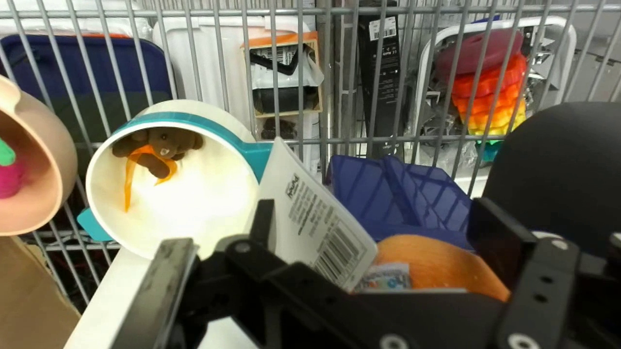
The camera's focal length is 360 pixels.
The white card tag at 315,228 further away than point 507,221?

Yes.

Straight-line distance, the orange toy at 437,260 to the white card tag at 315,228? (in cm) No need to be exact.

Approximately 5 cm.

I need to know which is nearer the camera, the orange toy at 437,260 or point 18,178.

The orange toy at 437,260.

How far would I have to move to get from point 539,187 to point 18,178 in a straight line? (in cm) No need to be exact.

Approximately 39 cm.

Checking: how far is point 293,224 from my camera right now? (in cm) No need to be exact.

Approximately 17 cm.

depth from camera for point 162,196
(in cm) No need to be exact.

Approximately 31 cm.

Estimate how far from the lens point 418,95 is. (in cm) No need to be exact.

Approximately 75 cm.

